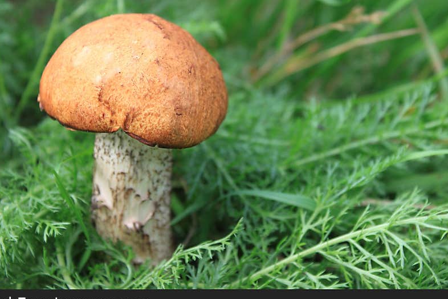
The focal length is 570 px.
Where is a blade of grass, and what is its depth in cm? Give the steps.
Position in the image: (332, 52)
Edge pixels: (258, 82), (415, 28)
Apparent size = √((415 − 258)² + (82 − 28)²) = 166 px
Physical size ≈ 10.5 cm
Depth = focal length × physical size ÷ apparent size = 570 × 10.5 ÷ 166 = 36.1 cm
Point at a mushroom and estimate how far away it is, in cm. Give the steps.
Position in the image: (135, 118)
Edge pixels: (128, 13), (142, 262)
Apparent size = √((142 − 128)² + (262 − 13)²) = 249 px
Physical size ≈ 9.0 cm
Depth = focal length × physical size ÷ apparent size = 570 × 9.0 ÷ 249 = 20.6 cm
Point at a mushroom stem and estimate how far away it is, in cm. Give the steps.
Position in the image: (133, 195)
Edge pixels: (117, 131), (152, 263)
Apparent size = √((152 − 117)² + (263 − 131)²) = 137 px
Physical size ≈ 5.6 cm
Depth = focal length × physical size ÷ apparent size = 570 × 5.6 ÷ 137 = 23.3 cm
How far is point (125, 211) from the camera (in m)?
0.233
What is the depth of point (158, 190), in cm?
23.4
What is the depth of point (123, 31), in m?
0.206
